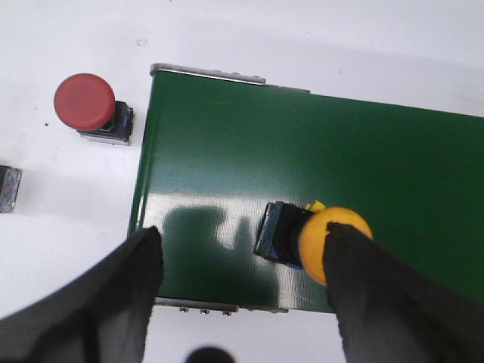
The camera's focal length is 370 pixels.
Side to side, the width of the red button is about four centimetres.
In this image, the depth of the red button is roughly twenty-five centimetres.
